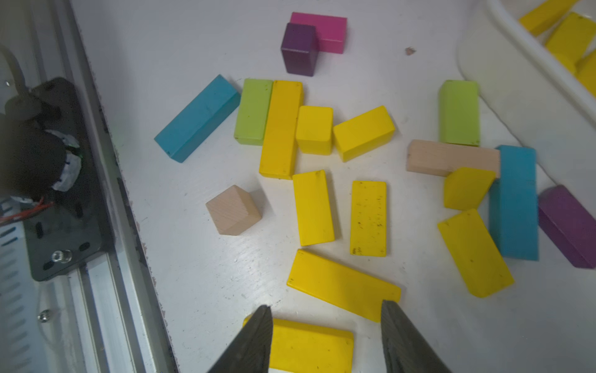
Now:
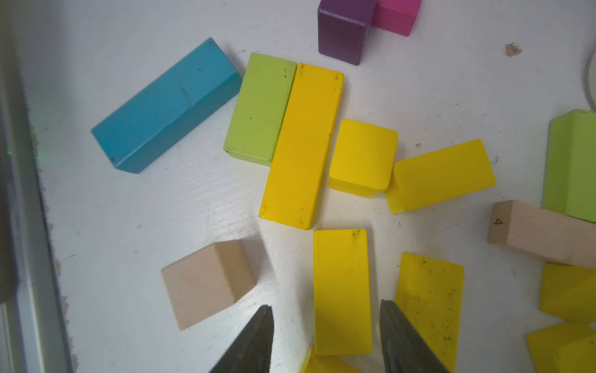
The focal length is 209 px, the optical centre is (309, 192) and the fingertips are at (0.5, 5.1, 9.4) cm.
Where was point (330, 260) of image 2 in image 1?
[304, 190]
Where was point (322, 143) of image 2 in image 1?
[292, 124]
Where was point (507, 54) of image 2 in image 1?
[406, 54]
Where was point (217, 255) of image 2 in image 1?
[236, 191]
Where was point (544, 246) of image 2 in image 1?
[435, 163]
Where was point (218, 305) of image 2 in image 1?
[240, 217]
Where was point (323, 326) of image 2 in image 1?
[303, 229]
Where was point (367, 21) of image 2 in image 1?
[310, 49]
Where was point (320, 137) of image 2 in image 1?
[290, 120]
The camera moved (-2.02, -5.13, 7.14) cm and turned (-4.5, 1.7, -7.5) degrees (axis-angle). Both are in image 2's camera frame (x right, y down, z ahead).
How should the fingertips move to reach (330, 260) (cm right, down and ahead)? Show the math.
Match in image 1: (304, 190)
Lens distortion: small
With the camera's turn undone = (304, 190) rotated by (4.5, -1.7, 7.5) degrees = (299, 173)
Disparity in y = 173 - 260 = -87 px
Pixels from centre = 173 - 192 = -19 px
Depth = (focal length · move down - pixels from centre · move ahead) / disparity = (209 · (-5.13) - (-19) · 7.14) / (-87) = (-1072.17 - (-135.66)) / (-87) = -936.51 / (-87) = 10.8 cm
Right of the camera ≈ 1.1 cm
Down from the camera ≈ 3.2 cm
From the fingertips = (right, down, depth) - fingertips = (1.1, 3.2, 10.8) - (0.5, 5.1, 9.4) = (0.6, -1.9, 1.4) cm
Is that point where the fingertips would close? no
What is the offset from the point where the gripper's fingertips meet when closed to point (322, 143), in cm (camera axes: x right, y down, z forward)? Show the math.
Match in image 1: (292, 124)
Lens distortion: small, but non-square pixels can throw off triangulation
Depth ≈ 12.1 cm
Right of the camera = (x - centre x) · depth / focal length = (322 - 309) · 12.1 / 209 = 0.8 cm
Down from the camera = (y - centre y) · depth / focal length = (143 - 192) · 12.1 / 209 = -2.8 cm
From the fingertips = (right, down, depth) - fingertips = (0.8, -2.8, 12.1) - (0.5, 5.1, 9.4) = (0.3, -7.9, 2.7) cm
Is that point where the fingertips would close? no
